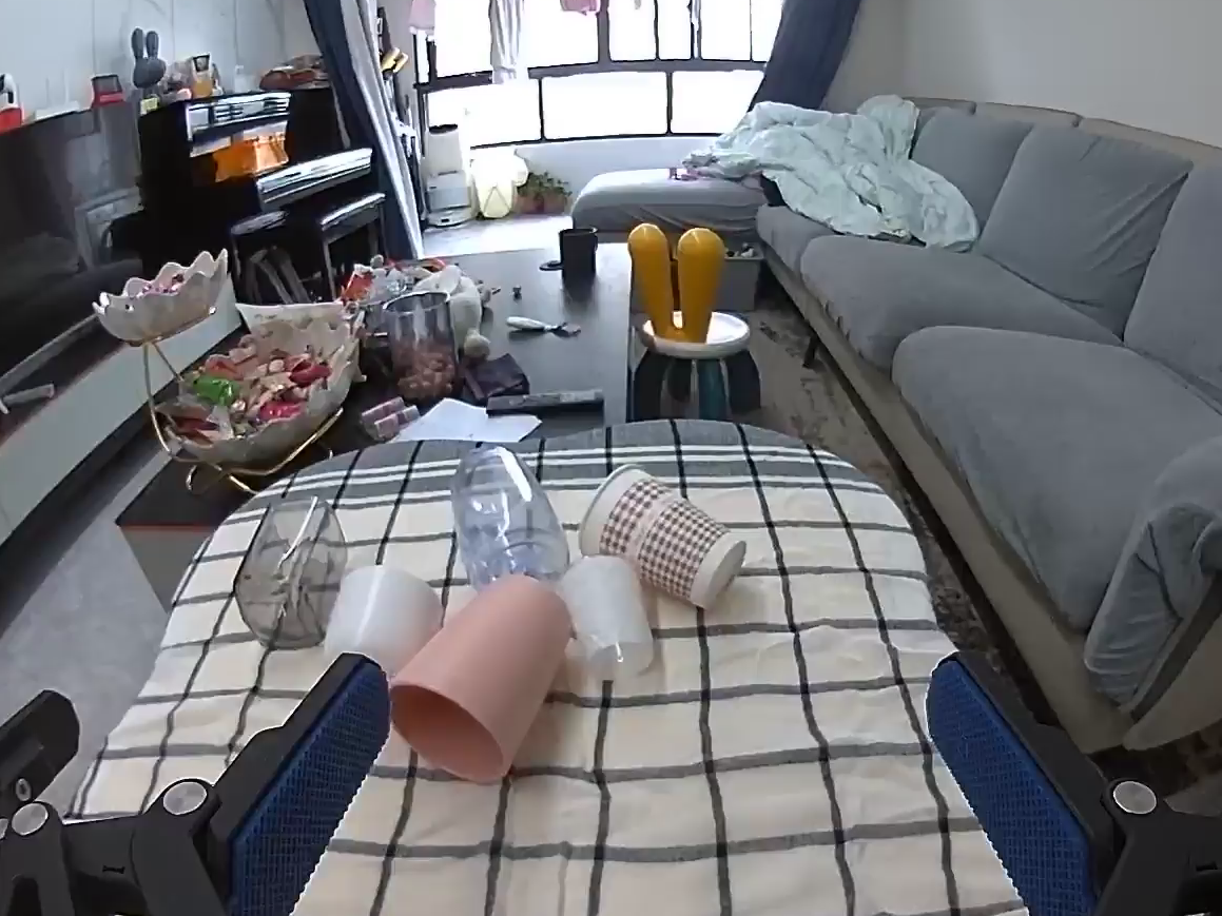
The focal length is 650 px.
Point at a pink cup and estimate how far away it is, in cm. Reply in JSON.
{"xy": [469, 697], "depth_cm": 27.9}
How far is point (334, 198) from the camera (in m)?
2.630
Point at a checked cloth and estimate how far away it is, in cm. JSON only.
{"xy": [728, 892], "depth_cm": 25.6}
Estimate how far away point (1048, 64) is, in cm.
163.4
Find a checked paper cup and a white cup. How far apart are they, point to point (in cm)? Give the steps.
Checked paper cup: pixel (680, 549), depth ≈ 39.5 cm
White cup: pixel (598, 587), depth ≈ 37.6 cm
Difference across the image ≈ 5.3 cm
Depth difference = 39.5 − 37.6 = 1.9 cm
Distance = √(difference across the image² + depth difference²) = √(5.3² + 1.9²) = 5.6 cm
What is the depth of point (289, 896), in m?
0.062
